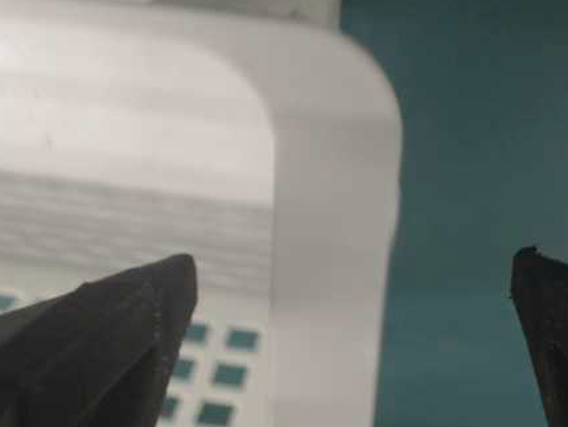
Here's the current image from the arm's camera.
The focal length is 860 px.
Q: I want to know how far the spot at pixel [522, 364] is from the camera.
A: ~26.5 centimeters.
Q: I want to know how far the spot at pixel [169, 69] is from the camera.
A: ~24.3 centimeters.
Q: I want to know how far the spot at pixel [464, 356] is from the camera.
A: ~26.7 centimeters.
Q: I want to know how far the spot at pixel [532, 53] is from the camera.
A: ~22.3 centimeters.
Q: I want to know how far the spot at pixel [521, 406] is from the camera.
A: ~27.2 centimeters.
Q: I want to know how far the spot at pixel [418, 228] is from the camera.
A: ~25.1 centimeters.
